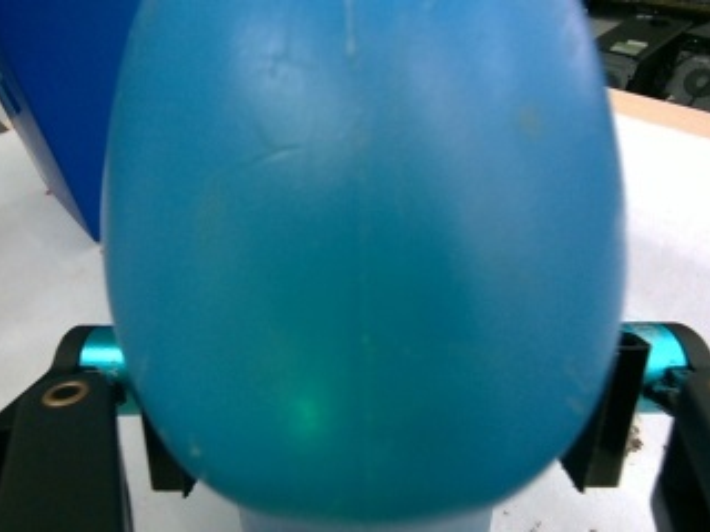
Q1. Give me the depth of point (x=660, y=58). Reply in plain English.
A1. It's roughly 1.377 m from the lens.

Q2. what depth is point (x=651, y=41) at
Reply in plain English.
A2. The depth is 1.382 m.

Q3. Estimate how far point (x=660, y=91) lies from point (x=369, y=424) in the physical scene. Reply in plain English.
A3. About 1.747 m.

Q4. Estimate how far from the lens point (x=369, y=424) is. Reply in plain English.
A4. The depth is 0.051 m.

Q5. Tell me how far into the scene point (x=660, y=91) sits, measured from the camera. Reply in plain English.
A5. That's 1.468 m.

